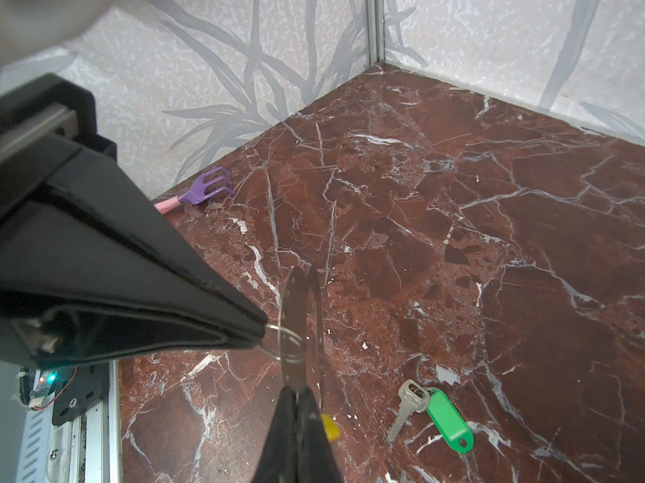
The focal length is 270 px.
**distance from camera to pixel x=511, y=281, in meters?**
0.315 m

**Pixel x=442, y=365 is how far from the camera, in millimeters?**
280 mm

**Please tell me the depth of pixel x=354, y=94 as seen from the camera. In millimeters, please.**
615 mm

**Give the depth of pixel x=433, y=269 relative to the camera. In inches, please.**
13.4 in

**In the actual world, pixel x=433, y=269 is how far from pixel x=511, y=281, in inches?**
2.9 in

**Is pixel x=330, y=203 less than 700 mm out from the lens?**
yes

